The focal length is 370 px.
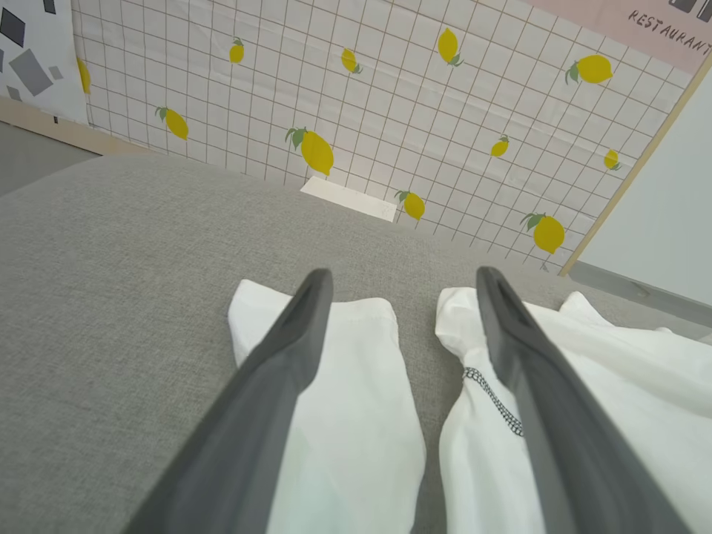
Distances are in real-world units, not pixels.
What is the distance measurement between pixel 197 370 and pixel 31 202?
204 millimetres

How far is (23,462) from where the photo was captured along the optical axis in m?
0.14

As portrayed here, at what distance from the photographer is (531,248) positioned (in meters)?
0.86

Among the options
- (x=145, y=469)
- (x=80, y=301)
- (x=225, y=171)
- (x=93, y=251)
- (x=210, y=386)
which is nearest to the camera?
(x=145, y=469)

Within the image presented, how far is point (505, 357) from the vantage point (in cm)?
7.9

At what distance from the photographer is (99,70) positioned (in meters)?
0.83

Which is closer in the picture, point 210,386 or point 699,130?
point 210,386

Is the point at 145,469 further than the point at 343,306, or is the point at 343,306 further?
the point at 343,306

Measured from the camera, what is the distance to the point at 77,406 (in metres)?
0.16

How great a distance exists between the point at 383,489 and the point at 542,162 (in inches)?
30.71

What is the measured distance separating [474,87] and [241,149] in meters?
0.55

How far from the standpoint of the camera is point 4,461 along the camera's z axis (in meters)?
0.14

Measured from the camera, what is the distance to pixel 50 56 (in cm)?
82.9

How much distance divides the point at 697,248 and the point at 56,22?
172.3 centimetres

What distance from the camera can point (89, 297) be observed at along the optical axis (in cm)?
21.1

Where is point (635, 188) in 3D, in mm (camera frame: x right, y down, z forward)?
(752, -213, 886)

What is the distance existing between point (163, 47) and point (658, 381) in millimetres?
988

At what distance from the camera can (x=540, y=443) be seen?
0.06 metres

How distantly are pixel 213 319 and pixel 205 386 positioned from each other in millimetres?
44

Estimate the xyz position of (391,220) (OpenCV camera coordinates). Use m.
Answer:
(0.084, -0.108, 0.819)

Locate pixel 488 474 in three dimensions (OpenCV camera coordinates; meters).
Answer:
(0.058, 0.091, 0.154)

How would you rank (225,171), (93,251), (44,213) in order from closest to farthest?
(93,251), (44,213), (225,171)

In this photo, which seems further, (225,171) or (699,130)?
(699,130)
